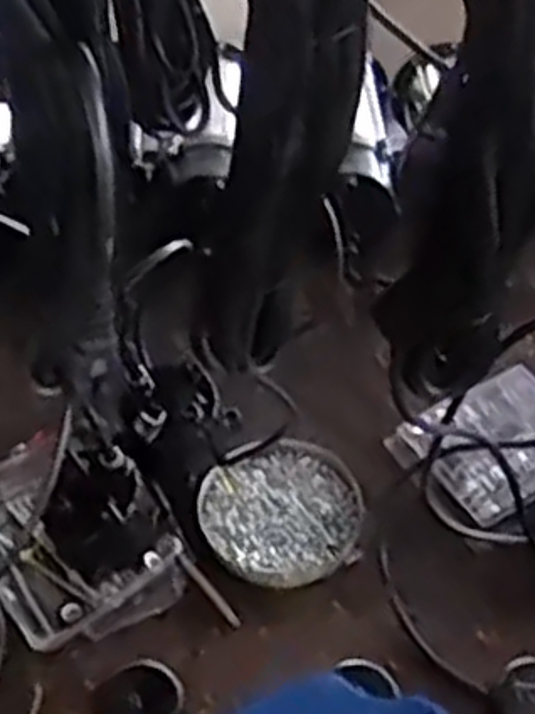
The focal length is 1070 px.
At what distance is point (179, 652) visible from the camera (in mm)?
888

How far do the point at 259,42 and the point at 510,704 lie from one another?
423 millimetres

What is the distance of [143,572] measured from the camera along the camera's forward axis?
91.3 centimetres

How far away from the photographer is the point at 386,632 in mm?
892

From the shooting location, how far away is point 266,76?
0.46m

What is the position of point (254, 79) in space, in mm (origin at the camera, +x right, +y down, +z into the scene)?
(-5, -121, 463)

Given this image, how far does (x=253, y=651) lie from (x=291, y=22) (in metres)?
0.60

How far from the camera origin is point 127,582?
2.977 ft

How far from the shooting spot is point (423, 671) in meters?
0.87

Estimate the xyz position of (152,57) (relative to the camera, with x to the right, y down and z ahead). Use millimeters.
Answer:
(-87, -228, 812)

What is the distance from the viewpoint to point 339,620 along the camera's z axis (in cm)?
90.3

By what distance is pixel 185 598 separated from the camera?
91.4cm

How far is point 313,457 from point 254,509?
0.08 metres

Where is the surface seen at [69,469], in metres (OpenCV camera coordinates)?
(-0.160, 0.090, 0.892)

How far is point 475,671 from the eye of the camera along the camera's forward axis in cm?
90.2
